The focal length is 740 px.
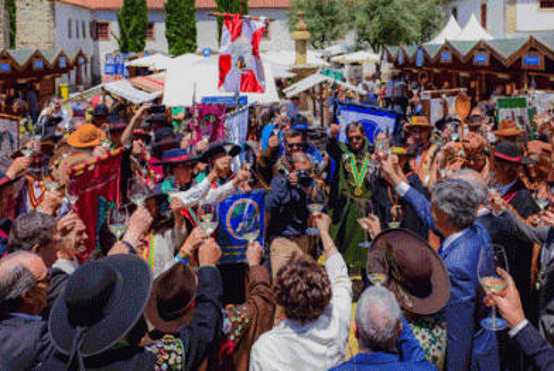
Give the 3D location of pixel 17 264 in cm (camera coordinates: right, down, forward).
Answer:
(-107, 32, 312)

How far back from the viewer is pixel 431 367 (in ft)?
9.07

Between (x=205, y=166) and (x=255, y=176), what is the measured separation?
110cm

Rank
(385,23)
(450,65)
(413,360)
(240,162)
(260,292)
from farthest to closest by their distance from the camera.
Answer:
(385,23) > (450,65) > (240,162) > (260,292) > (413,360)

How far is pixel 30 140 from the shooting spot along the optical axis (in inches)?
379

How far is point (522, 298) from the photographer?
4931 millimetres

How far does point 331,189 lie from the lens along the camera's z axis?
797 centimetres

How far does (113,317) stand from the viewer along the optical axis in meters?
2.61

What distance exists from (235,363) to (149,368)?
93cm

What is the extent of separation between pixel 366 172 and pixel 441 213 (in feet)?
12.6

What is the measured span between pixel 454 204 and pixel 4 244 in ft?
9.17

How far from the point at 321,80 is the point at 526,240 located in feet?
46.9

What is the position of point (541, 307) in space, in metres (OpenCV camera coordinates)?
(1.60, 0.74, 4.38)

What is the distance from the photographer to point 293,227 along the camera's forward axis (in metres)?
6.99

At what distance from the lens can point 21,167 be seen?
19.7 ft

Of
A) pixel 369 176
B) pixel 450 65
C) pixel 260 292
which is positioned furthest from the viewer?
pixel 450 65

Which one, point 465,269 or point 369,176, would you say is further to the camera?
point 369,176

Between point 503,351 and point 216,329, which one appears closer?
point 216,329

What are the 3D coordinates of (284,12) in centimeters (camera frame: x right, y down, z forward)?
(66, -1386, 5918)

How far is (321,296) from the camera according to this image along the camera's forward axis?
9.81 feet

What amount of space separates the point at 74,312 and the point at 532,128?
31.9 feet

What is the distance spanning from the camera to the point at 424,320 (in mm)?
3366
